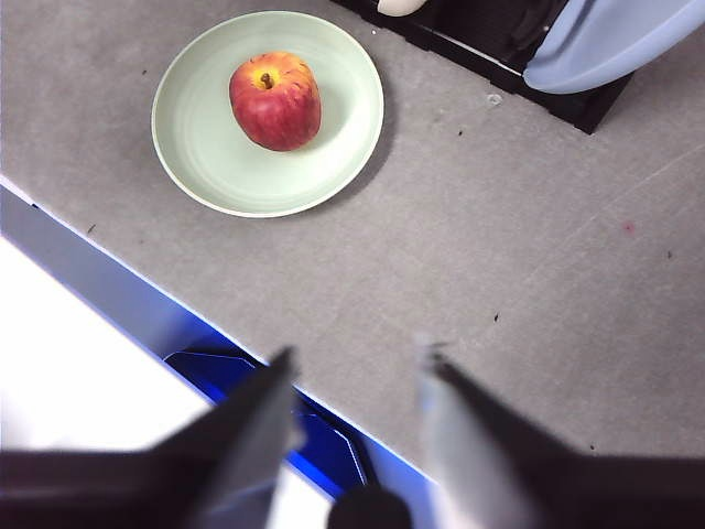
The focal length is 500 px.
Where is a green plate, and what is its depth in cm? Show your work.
Position in the image: (236, 176)
Edges: (152, 114), (382, 114)
Span in the image = 382 − 152 = 230 px
Real span ≈ 19.7 cm
Distance = focal length × real span / span in the image = 500 × 19.7 / 230 = 42.8 cm
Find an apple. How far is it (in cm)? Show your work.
Position in the image: (275, 99)
Edges: (234, 112), (317, 91)
Span in the image = √((317 − 234)² + (112 − 91)²) = 86 px
Real span ≈ 6.7 cm
Distance = focal length × real span / span in the image = 500 × 6.7 / 86 = 39.0 cm
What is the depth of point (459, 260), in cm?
40.6
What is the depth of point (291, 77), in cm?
37.8
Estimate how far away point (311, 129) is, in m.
0.407
